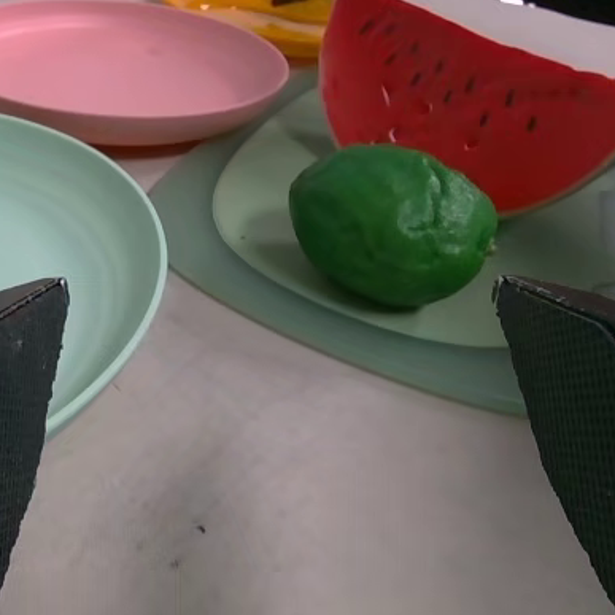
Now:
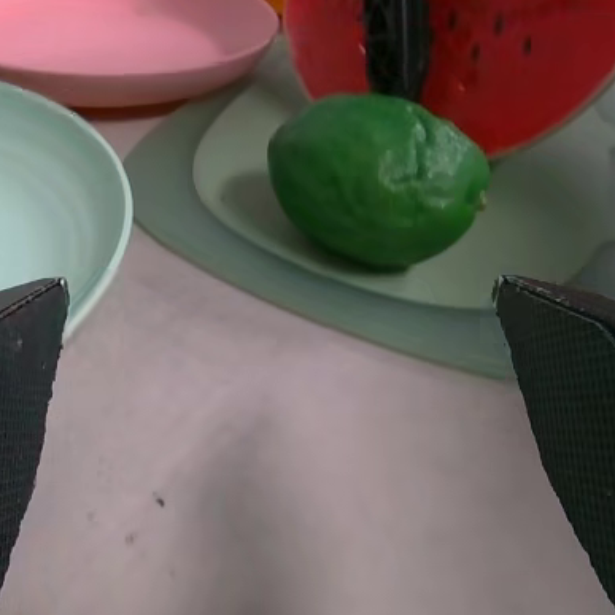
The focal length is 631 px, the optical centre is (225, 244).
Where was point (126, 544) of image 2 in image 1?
[171, 569]
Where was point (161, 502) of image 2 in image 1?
[202, 529]
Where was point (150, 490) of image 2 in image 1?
[190, 518]
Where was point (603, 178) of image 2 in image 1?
[595, 223]
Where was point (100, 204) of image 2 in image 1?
[131, 242]
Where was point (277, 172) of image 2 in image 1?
[299, 215]
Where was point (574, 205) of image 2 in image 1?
[570, 249]
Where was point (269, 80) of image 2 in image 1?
[284, 124]
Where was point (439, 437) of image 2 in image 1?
[455, 470]
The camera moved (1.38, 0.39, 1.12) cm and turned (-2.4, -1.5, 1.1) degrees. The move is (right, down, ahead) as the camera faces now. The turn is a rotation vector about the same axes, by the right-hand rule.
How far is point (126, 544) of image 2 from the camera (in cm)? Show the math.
Same point in image 1: (171, 569)
Lens distortion: small
Corrected for the turn = (171, 569) rotated by (2.4, 1.5, -1.1) degrees = (194, 537)
Parallax in x = 194 - 126 = 68 px
Pixels from centre = 194 - 225 = -31 px
Depth = (focal length × move right - pixels from centre × move ahead) / parallax = (631 × 1.38 - (-31) × 1.12) / 68 = (870.78 - (-34.72)) / 68 = 905.5 / 68 = 13.3 cm
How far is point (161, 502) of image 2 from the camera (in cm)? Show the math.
Same point in image 1: (202, 529)
Lens distortion: small
Corrected for the turn = (202, 529) rotated by (2.4, 1.5, -1.1) degrees = (224, 498)
Parallax in x = 224 - 161 = 63 px
Pixels from centre = 224 - 225 = -1 px
Depth = (focal length × move right - pixels from centre × move ahead) / parallax = (631 × 1.38 - (-1) × 1.12) / 63 = (870.78 - (-1.12)) / 63 = 871.9 / 63 = 13.8 cm
